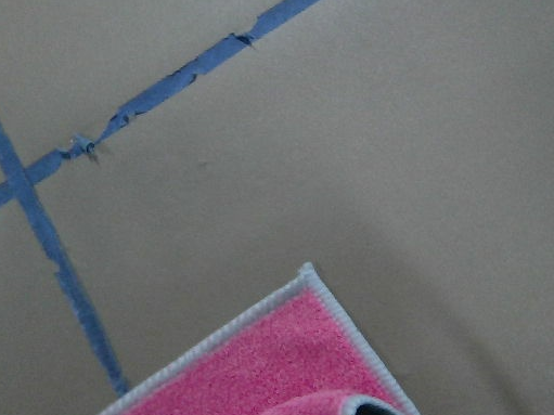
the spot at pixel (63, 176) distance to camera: 9.8 inches
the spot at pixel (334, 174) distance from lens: 8.9 inches
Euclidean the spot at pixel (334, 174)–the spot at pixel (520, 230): 3.3 inches
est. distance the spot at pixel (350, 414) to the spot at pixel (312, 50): 6.3 inches
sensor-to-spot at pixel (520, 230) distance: 8.3 inches
